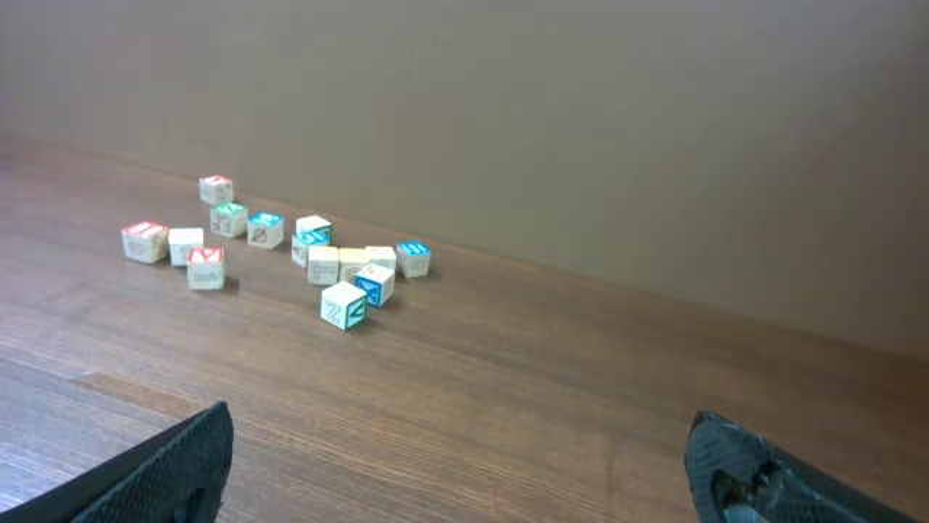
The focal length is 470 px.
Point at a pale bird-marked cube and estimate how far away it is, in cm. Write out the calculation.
Location: (147, 233)
Edge pixels: (145, 223), (145, 262)
Size in the image = 262 - 223 = 39 px
True size ≈ 4.0 cm
Depth = focal length · true size / size in the image = 470 · 4.0 / 39 = 48.2 cm
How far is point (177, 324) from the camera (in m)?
0.398
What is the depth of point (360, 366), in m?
0.391
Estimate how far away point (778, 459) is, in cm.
7.1
